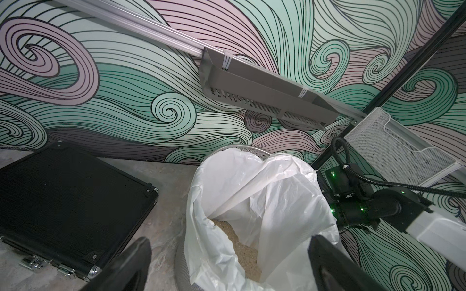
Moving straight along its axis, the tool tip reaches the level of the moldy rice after 21.8 cm.
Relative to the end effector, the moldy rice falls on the right.
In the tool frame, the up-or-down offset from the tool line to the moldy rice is 35.1 cm down.
